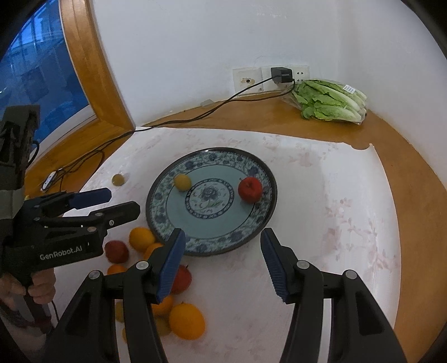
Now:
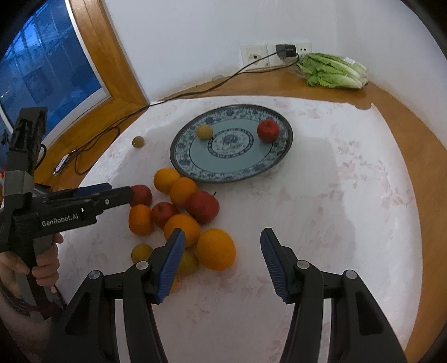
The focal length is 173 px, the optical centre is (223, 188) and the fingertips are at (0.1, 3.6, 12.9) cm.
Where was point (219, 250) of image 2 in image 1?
[189, 320]
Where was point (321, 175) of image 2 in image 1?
[303, 244]
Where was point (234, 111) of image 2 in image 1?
[217, 155]
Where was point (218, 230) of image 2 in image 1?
[189, 304]
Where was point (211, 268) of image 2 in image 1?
[181, 337]
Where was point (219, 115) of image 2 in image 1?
[200, 159]
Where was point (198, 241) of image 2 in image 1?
[170, 311]
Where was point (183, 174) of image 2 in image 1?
[157, 239]
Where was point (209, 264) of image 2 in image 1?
[180, 332]
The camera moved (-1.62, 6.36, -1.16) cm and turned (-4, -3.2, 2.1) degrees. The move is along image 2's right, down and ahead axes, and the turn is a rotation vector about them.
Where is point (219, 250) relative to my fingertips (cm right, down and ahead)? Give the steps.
Same point in image 1: (189, 320)
Lens distortion: too large to triangulate
Depth ≈ 13.3 cm
Right of the camera ≈ -0.4 cm
Down from the camera ≈ 5.0 cm
From the fingertips = (right, down, depth) - fingertips = (-0.4, 5.0, 13.3) - (0.1, 3.6, 12.9) = (-0.5, 1.4, 0.4) cm
Between the fingers? maybe
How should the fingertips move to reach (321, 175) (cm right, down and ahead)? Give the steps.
Same point in image 1: (303, 244)
Lens distortion: too large to triangulate
Depth ≈ 17.9 cm
Right of the camera ≈ 11.5 cm
Down from the camera ≈ -1.4 cm
From the fingertips = (right, down, depth) - fingertips = (11.5, -1.4, 17.9) - (0.1, 3.6, 12.9) = (11.4, -5.0, 5.0) cm
Between the fingers? no
